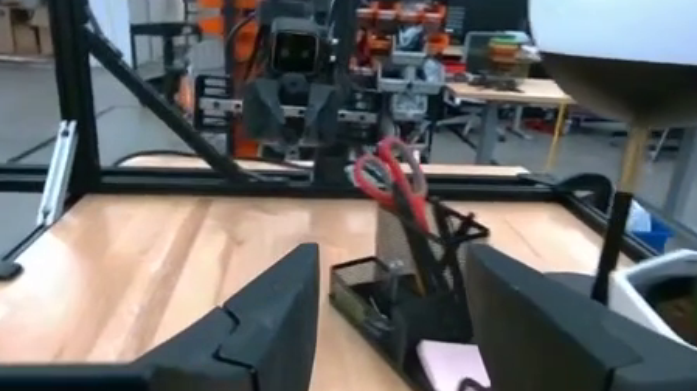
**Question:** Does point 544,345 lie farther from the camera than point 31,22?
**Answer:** No

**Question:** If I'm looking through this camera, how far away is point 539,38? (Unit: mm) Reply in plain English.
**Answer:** Along the camera's viewing axis, point 539,38 is 378mm out.

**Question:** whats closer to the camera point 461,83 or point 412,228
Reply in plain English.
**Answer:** Checking point 461,83 against point 412,228, the one with less depth is point 412,228.

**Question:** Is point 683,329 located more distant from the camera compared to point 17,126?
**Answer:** No

